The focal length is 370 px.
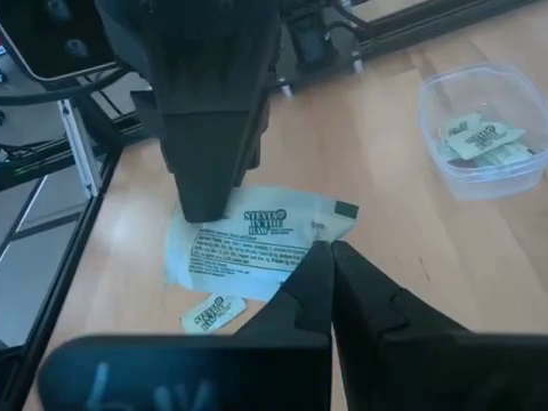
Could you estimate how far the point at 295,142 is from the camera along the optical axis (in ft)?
1.54

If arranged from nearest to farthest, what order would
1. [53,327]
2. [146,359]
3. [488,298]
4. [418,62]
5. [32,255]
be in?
[146,359] → [488,298] → [53,327] → [418,62] → [32,255]

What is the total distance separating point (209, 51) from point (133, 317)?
33.3 cm

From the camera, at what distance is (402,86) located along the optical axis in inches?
18.18

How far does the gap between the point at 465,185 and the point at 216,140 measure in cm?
26.9

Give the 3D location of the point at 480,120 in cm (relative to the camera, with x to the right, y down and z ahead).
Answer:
(21.3, -8.8, 37.0)

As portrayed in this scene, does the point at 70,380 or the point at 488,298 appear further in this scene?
the point at 488,298

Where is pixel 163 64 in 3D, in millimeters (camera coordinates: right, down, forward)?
(-36, -46, 122)

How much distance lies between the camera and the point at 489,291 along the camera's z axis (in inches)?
10.53

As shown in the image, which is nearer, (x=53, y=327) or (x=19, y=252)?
(x=53, y=327)

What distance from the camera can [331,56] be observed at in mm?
522

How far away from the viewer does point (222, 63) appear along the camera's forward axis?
0.12 m

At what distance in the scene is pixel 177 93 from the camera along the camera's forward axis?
12.2 cm

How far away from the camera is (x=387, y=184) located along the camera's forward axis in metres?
0.37

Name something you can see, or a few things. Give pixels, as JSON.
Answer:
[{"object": "clear shallow tub", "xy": [488, 131]}]

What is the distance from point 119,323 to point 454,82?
17.31 inches

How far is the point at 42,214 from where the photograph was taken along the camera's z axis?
2.35 m

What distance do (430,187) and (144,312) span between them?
1.020ft
